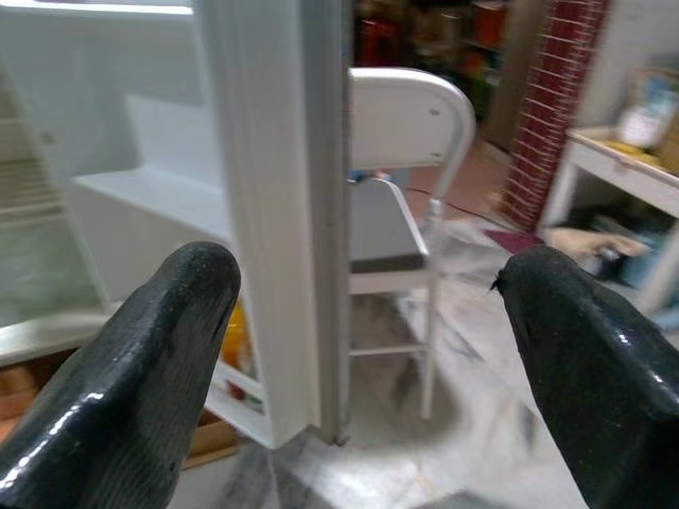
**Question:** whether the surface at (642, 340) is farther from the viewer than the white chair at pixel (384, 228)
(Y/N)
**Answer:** N

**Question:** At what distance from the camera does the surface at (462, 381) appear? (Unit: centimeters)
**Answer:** The depth is 104.8 centimeters.

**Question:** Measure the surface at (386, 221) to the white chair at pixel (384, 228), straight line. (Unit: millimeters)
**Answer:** 30 millimeters

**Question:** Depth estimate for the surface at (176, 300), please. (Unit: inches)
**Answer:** Depth: 2.8 inches.

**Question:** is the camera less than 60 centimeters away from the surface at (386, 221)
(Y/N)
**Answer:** N

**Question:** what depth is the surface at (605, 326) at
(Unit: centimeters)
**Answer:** Depth: 6.6 centimeters.

